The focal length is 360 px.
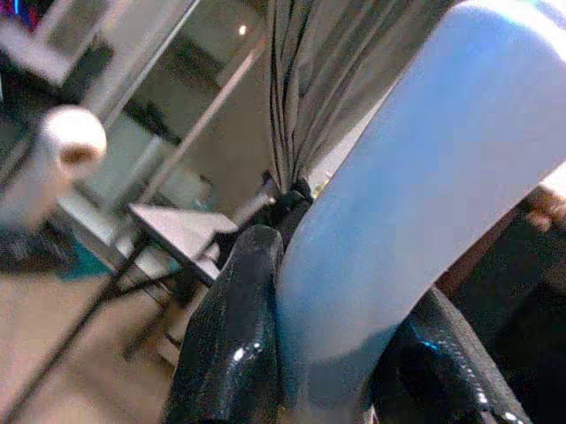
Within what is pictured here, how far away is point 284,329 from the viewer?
64 mm

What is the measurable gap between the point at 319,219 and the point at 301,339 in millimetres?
21

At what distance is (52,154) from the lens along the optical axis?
15.3cm

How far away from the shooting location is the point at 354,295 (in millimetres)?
58

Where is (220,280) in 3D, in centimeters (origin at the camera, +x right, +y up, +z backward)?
(-1.2, -1.4, -6.8)

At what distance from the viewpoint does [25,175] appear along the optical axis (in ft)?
0.512

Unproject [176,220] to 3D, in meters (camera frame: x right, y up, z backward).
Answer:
(-0.259, -0.031, -0.882)

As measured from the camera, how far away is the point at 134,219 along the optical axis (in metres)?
0.789

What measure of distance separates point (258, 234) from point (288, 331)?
2.9 centimetres

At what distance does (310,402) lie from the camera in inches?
2.63

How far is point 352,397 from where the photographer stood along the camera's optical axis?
6.6cm

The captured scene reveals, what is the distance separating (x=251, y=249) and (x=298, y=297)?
0.019m

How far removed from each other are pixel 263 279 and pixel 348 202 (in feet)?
0.073

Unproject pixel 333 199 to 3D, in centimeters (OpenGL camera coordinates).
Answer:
(0.9, 0.1, -5.9)

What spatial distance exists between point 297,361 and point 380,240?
0.089 ft

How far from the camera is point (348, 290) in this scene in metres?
0.058

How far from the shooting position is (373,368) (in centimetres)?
6.4

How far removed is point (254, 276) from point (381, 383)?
31 mm
